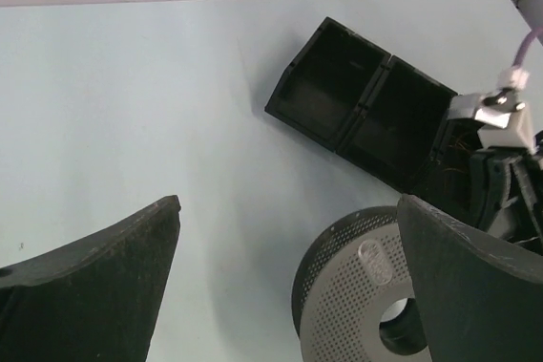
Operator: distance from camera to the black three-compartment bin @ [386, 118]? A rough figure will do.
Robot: 62 centimeters
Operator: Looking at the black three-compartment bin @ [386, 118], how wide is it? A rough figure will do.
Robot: 24 centimeters
